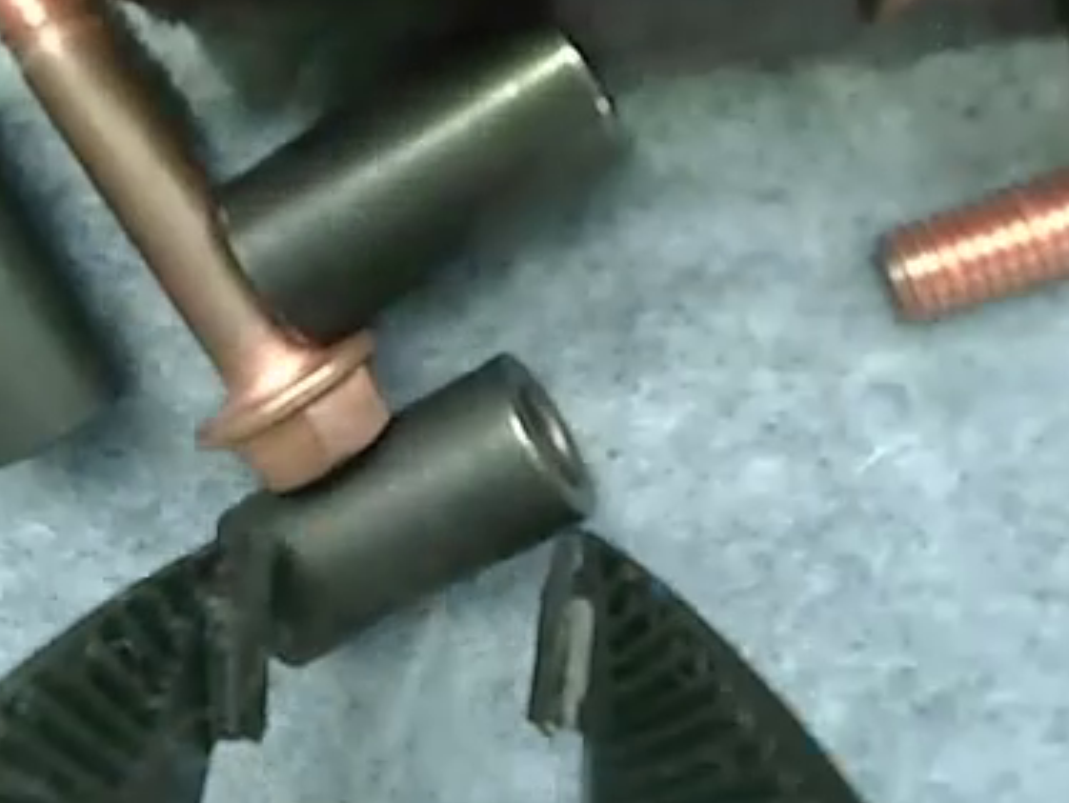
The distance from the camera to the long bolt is 12 centimetres.
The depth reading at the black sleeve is 12 centimetres.
